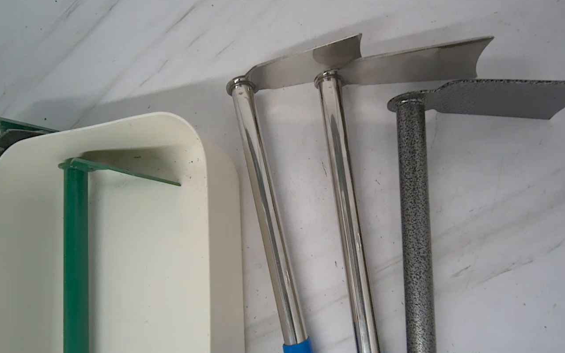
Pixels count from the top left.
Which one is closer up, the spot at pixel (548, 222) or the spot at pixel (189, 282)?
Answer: The spot at pixel (548, 222)
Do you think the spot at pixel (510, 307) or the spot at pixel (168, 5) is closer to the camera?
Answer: The spot at pixel (510, 307)
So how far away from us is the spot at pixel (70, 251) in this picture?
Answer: Around 13.4 inches
